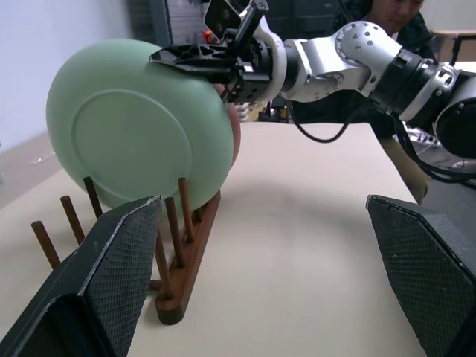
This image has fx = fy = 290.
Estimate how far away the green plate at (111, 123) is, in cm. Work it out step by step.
Physical size ≈ 17.8 cm
Opposite edges: (46, 122), (229, 125)
Size in the image = √((229 − 46)² + (125 − 122)²) = 183 px
Distance from the camera = focal length × physical size ÷ size in the image = 290 × 17.8 ÷ 183 = 28.2 cm
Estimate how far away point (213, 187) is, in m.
0.315
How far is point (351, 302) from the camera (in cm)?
25.3
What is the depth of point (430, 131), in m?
0.305
